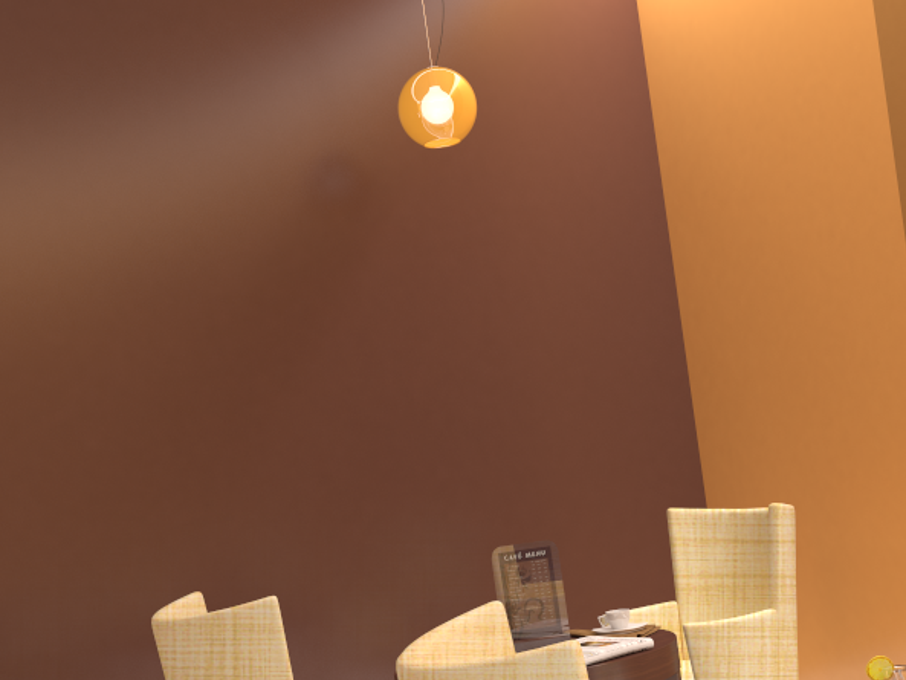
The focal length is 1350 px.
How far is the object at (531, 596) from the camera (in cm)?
421.0
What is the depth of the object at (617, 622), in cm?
431.3
